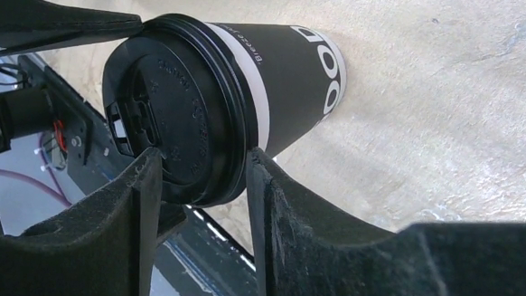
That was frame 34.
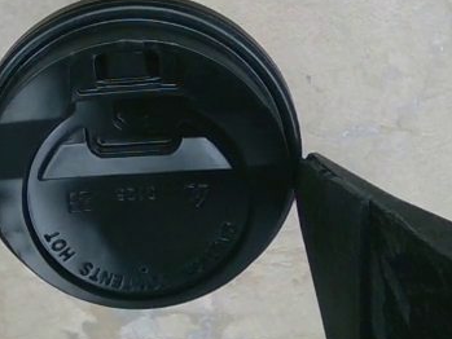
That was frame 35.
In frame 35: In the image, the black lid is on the left.
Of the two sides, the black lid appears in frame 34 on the left.
